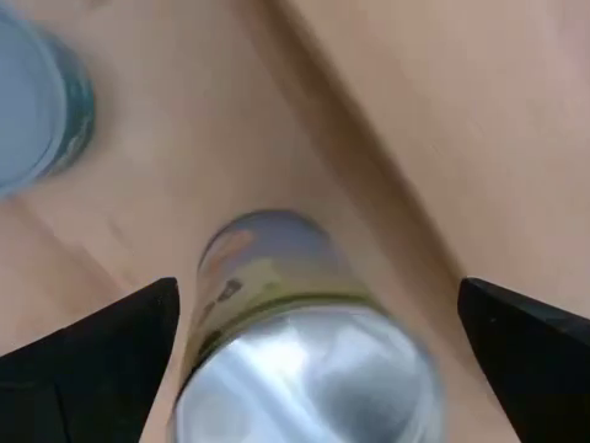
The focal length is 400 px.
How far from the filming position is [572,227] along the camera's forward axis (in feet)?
0.546

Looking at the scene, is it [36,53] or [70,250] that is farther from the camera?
[70,250]

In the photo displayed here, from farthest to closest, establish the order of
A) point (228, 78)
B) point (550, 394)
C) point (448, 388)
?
point (448, 388), point (228, 78), point (550, 394)

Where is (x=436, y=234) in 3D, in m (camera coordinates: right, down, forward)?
(0.056, 0.005, 0.157)

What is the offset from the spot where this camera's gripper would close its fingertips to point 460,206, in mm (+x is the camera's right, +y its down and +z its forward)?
(55, -25, 44)

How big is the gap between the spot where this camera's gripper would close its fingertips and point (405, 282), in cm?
10.9

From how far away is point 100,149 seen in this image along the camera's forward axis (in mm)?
163

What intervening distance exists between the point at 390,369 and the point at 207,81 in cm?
13.1

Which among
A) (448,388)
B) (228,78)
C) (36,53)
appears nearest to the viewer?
(36,53)

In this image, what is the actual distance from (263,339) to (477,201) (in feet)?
0.353

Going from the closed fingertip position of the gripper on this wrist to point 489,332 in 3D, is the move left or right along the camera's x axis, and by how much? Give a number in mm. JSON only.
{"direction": "right", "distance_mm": 37}

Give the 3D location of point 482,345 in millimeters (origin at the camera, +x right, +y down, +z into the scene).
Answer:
(46, 30, 97)

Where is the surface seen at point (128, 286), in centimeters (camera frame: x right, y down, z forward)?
(-7.6, 2.9, 18.0)

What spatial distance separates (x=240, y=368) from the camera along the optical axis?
87 mm

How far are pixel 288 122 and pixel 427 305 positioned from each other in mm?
120

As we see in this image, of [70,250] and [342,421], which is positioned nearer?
[342,421]

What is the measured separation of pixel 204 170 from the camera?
17.3 cm

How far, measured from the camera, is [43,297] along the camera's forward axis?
0.572 ft

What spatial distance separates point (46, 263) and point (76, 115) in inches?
2.83

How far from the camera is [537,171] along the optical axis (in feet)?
0.515

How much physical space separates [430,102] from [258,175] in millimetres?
77

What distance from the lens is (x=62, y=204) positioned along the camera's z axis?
6.54 inches

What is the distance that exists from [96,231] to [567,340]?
0.554ft

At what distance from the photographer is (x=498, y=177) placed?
0.154m

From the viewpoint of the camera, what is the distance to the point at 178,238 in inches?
7.03

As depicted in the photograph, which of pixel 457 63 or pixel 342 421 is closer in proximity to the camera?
pixel 342 421

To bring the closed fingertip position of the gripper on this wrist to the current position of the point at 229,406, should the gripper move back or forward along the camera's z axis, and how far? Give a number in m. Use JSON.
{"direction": "back", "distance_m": 0.023}
